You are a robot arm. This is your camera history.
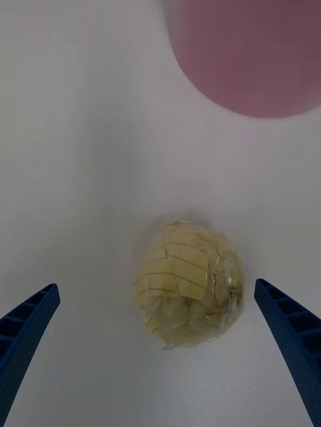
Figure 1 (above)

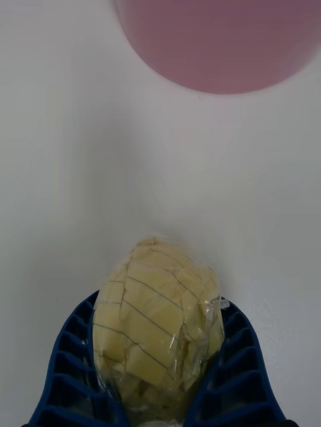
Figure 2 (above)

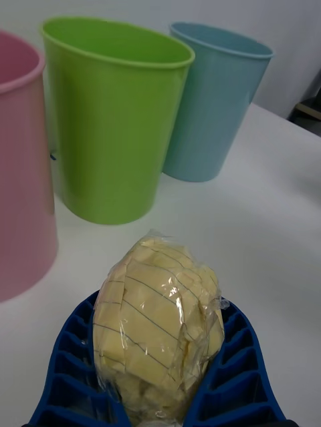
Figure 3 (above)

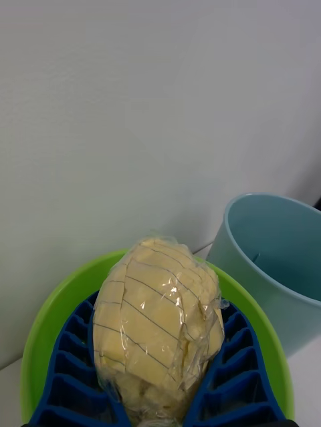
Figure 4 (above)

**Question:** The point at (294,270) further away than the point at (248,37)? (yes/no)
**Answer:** yes

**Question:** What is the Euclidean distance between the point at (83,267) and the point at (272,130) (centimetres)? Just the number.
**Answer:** 41.7

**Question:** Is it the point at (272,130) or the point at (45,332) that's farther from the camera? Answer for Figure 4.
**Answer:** point at (272,130)

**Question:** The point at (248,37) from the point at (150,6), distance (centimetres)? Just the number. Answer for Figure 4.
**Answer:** 14.3

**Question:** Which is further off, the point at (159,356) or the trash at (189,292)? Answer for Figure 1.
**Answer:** point at (159,356)

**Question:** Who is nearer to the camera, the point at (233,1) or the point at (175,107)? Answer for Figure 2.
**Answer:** point at (233,1)

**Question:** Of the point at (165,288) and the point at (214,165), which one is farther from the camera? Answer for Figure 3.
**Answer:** point at (214,165)

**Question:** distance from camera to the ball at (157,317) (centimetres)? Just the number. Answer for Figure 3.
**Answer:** 8.9

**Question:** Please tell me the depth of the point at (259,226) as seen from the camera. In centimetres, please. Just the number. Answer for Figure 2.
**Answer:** 15.6

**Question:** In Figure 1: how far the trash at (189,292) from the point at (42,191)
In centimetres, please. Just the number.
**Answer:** 12.8

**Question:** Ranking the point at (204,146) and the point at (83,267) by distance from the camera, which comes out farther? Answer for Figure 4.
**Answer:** point at (204,146)

